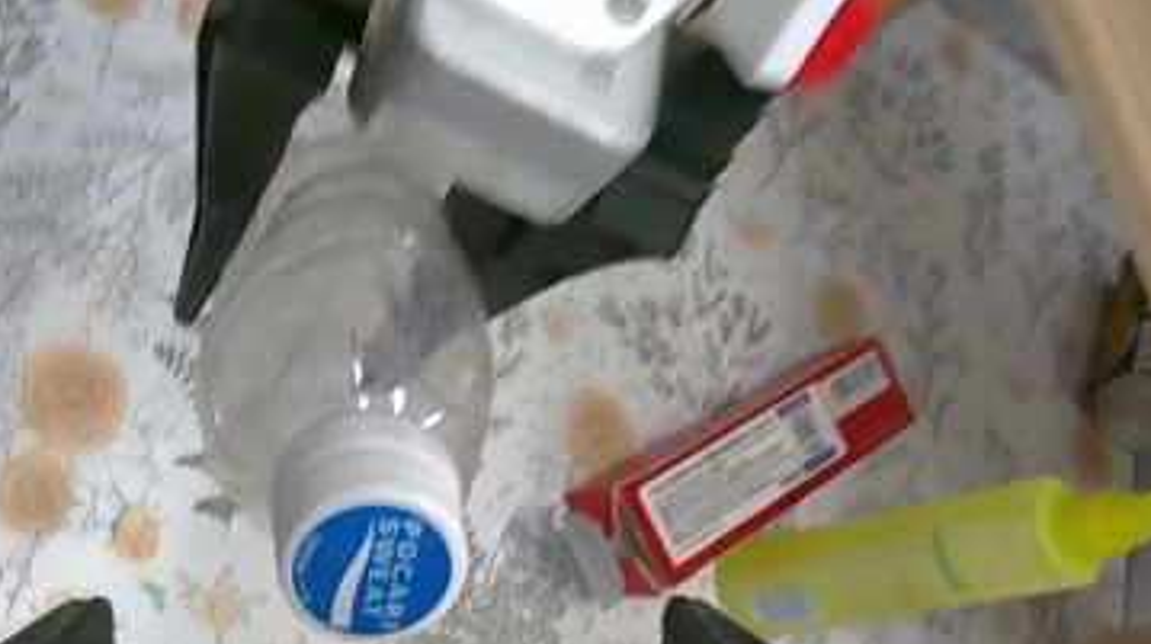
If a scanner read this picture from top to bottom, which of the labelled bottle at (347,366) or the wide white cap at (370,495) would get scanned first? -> the labelled bottle
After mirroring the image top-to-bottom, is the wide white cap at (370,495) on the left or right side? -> left
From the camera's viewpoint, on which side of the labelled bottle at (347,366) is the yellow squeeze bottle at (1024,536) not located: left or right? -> left
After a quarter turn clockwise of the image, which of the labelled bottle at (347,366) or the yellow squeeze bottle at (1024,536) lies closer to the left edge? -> the yellow squeeze bottle
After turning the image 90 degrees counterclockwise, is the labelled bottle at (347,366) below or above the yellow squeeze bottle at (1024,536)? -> below
